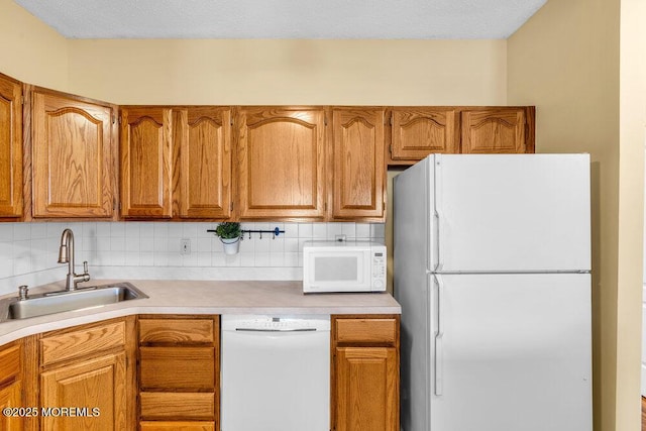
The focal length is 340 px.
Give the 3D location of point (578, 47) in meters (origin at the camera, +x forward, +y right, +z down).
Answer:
(1.77, 1.33, -0.87)

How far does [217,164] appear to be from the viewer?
2.11 metres

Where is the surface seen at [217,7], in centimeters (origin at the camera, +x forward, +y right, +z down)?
(206, -64, -126)

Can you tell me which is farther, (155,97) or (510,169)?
(155,97)

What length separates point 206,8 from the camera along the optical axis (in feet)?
6.79

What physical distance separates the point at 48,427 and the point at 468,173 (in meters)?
2.23

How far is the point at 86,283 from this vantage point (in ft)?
7.62

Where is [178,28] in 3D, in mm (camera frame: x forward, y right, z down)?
(2291, -980, -1263)

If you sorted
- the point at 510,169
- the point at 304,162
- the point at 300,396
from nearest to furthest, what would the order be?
the point at 510,169 < the point at 300,396 < the point at 304,162

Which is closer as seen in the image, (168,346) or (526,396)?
(526,396)

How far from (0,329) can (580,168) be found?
2.57 meters

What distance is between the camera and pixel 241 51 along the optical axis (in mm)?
2416

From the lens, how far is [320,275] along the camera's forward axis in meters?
2.02

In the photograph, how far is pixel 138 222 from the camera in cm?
246

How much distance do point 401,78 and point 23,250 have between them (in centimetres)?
270

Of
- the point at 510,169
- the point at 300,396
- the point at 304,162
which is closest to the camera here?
the point at 510,169

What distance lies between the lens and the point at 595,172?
1.62 metres

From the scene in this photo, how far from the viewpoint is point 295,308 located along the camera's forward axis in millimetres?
1804

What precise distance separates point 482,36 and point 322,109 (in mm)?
1308

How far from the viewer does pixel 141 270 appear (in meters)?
2.45

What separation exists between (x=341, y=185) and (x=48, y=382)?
5.78ft

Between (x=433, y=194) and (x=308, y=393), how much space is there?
3.96 feet

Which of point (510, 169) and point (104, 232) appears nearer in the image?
point (510, 169)
